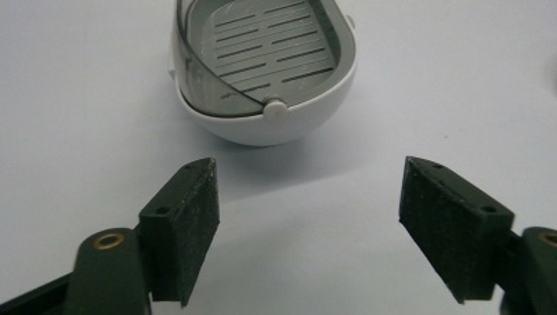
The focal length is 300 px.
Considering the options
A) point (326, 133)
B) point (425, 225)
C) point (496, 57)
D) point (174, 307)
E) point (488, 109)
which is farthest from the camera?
point (496, 57)

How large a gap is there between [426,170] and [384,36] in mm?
199

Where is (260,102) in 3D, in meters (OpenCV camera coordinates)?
(-0.007, -0.022, 0.122)

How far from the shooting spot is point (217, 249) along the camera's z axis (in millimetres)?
134

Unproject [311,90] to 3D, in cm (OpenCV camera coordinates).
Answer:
(1.4, -2.8, 12.8)

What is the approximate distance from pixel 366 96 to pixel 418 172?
126 millimetres

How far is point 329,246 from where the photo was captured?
0.457 feet

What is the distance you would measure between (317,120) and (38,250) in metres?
0.134

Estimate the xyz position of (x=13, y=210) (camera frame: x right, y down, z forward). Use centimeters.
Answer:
(-12.2, 2.4, 13.7)

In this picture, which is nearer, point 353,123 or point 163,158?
point 163,158

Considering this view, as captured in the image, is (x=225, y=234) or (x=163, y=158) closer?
(x=225, y=234)

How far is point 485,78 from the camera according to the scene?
0.228 meters

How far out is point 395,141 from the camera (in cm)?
18.2

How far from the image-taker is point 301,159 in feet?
0.551

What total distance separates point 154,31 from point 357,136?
171 millimetres

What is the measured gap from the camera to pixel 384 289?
0.129 m

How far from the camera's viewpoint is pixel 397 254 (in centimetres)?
13.9

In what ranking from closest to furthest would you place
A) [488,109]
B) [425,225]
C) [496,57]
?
[425,225] < [488,109] < [496,57]

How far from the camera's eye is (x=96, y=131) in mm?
168

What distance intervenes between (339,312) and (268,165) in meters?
0.079

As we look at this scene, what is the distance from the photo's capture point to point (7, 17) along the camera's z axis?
0.728 feet

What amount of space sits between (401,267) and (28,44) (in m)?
0.271

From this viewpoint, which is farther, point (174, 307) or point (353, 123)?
point (353, 123)
